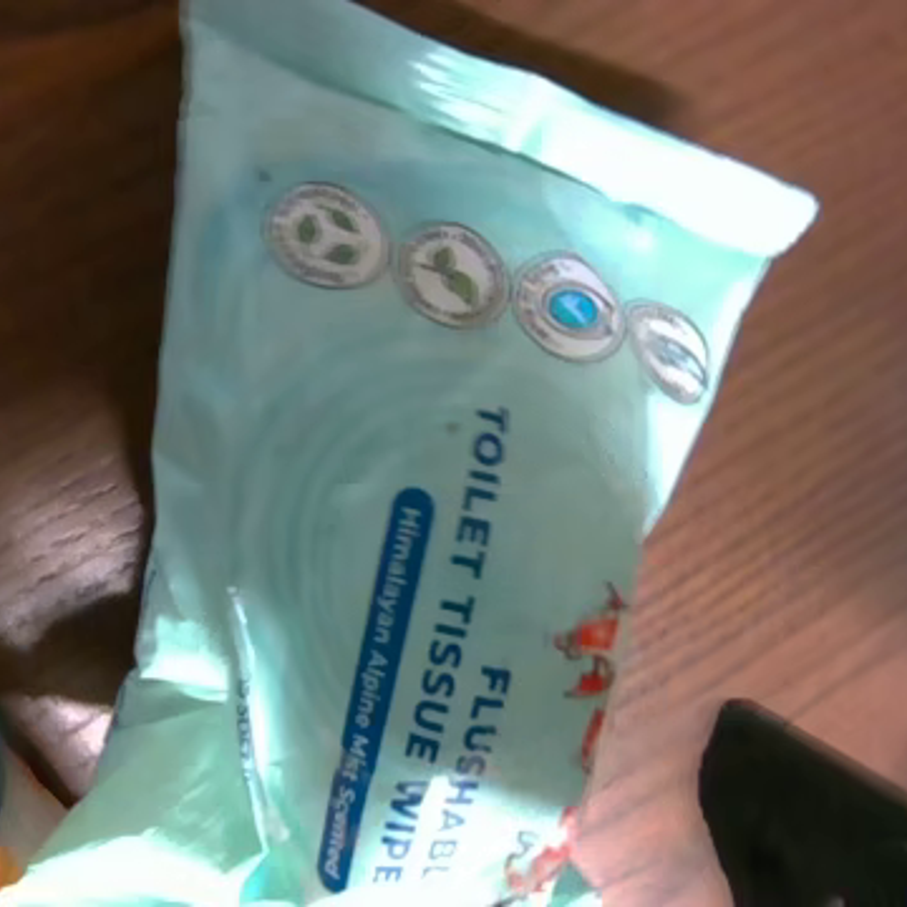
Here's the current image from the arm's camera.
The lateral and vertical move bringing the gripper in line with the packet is 1.5 centimeters to the right and 5.1 centimeters up.
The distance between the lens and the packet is 9.3 centimeters.
